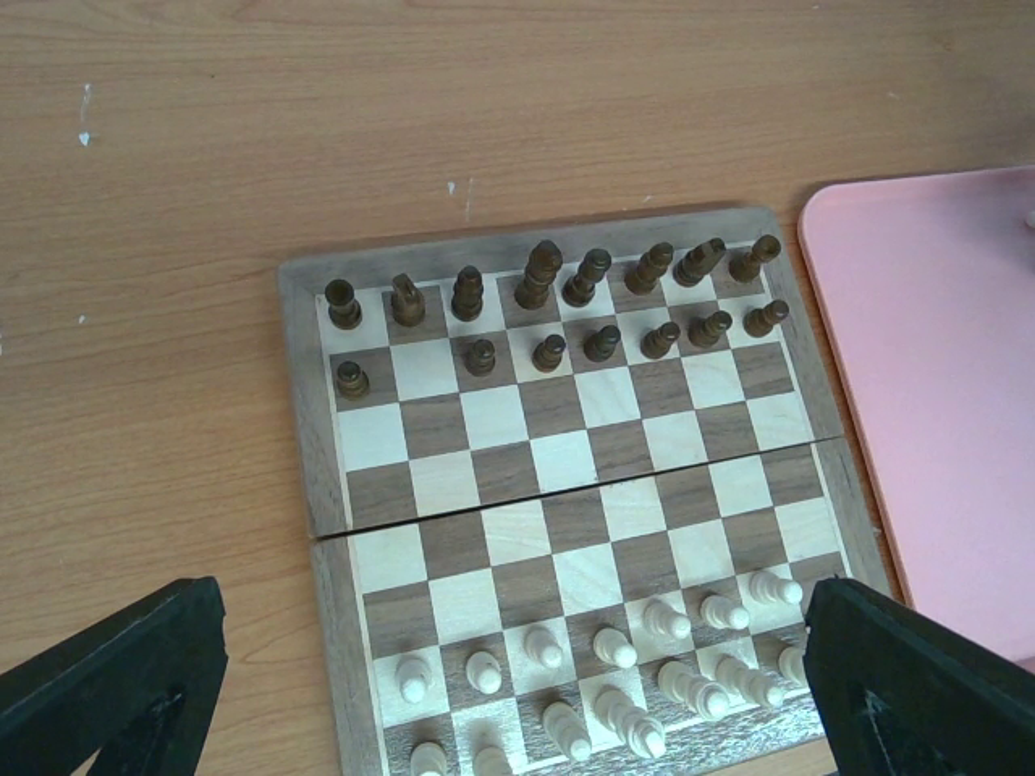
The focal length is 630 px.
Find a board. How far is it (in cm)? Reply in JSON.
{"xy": [511, 492], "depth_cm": 31.5}
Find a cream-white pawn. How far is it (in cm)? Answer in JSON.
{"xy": [681, 686], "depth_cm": 28.4}
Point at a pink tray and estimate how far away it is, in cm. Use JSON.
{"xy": [922, 262], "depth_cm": 41.0}
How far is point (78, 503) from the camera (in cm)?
30.8
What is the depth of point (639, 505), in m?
0.323
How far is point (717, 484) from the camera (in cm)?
33.1
